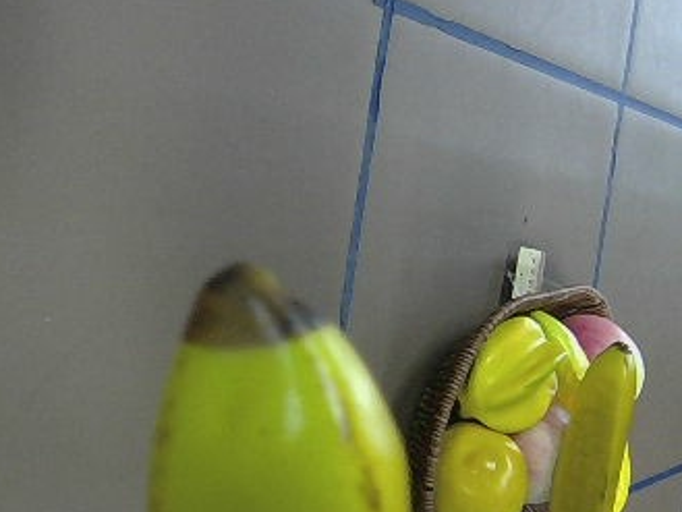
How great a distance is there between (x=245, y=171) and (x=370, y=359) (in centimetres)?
18.3

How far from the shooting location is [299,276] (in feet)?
1.87

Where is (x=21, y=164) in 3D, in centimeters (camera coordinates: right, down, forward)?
(-13.6, -3.9, 39.7)

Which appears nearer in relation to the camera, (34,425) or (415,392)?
(34,425)

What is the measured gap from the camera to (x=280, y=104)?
531 millimetres

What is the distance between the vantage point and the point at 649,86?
983mm

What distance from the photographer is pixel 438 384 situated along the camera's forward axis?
0.68 m

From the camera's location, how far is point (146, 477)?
489 millimetres

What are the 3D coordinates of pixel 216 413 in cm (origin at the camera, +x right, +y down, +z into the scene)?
(-1.6, 2.1, 12.6)

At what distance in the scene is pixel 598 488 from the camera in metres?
0.71

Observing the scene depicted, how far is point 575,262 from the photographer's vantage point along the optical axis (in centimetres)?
89.6

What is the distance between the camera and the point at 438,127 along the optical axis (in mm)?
670

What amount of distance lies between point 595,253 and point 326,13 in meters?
0.47

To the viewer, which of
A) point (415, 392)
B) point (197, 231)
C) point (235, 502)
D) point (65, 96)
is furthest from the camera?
point (415, 392)

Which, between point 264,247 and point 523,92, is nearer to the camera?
point 264,247

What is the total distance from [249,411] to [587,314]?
2.421ft

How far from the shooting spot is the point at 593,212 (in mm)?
911

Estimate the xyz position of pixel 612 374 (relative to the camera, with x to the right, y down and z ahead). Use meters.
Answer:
(0.188, 0.082, 0.711)

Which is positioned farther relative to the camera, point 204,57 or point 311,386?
point 204,57

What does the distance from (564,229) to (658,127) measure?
0.750ft

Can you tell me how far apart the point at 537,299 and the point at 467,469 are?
0.14 metres

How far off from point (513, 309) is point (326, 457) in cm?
59.1

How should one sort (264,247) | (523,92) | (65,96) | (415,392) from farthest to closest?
1. (523,92)
2. (415,392)
3. (264,247)
4. (65,96)
